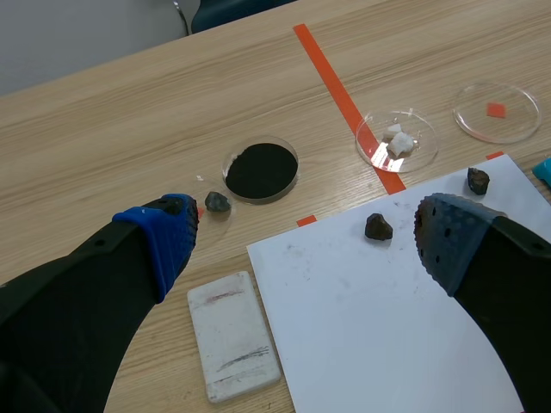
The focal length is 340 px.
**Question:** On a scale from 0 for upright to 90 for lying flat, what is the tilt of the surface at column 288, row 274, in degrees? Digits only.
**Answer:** 89

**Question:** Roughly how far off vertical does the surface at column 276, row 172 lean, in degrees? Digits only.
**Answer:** 88

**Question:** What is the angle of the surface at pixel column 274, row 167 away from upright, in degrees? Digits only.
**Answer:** 88

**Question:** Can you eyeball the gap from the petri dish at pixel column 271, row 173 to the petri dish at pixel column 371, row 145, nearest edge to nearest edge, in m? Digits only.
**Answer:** 0.07

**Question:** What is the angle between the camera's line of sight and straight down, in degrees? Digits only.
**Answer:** 31

